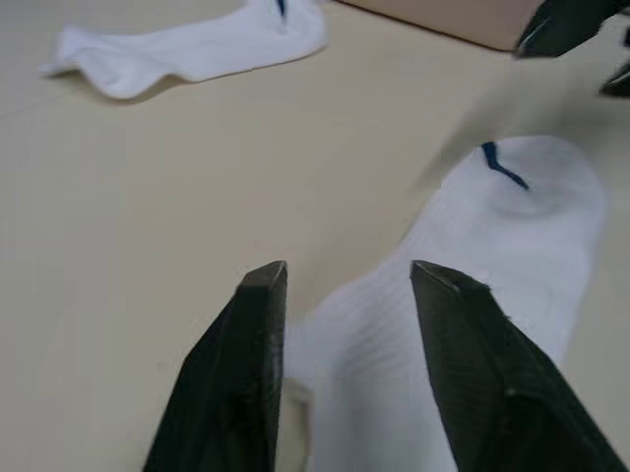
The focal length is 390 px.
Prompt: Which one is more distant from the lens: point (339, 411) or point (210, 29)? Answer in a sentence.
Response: Point (210, 29) is the farther one.

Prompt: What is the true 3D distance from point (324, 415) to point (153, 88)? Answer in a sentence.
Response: My estimate is 26.0 cm.

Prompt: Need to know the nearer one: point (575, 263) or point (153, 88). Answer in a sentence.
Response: That's point (575, 263).

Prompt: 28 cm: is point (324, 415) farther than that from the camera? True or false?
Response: False

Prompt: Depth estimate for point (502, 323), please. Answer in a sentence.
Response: That's 6.7 cm.

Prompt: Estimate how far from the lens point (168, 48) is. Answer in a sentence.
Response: The camera is 32.3 cm from point (168, 48).

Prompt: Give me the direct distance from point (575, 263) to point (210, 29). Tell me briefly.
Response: Roughly 33.2 cm in a straight line.

